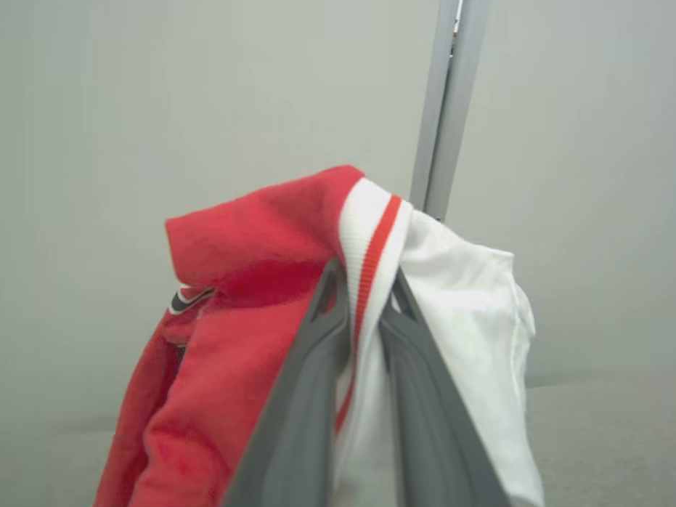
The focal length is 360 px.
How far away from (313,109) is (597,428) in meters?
0.52

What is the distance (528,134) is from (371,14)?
309 mm

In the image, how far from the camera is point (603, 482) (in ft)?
1.00

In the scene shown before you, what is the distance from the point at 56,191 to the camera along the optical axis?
48.1cm

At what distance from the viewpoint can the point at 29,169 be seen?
465 millimetres

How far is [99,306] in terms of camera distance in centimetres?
55.5

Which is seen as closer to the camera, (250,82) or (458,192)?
(250,82)

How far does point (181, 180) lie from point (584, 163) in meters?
0.65

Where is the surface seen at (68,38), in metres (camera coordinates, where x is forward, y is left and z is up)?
(0.414, 0.310, 0.248)

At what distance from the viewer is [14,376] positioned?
581 millimetres

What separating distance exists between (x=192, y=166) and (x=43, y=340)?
0.36 meters

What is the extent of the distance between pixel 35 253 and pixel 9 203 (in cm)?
7.3

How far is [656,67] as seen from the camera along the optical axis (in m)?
0.52

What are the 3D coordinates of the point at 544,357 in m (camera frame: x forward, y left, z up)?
(0.760, -0.461, -0.233)

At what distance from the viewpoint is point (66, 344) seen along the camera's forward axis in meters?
0.57

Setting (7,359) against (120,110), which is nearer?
(120,110)

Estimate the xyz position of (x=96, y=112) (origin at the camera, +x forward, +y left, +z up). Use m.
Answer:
(0.452, 0.298, 0.174)

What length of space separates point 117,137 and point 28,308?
290mm

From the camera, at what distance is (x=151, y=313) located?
571 mm

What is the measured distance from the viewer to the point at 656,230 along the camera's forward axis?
26.07 inches
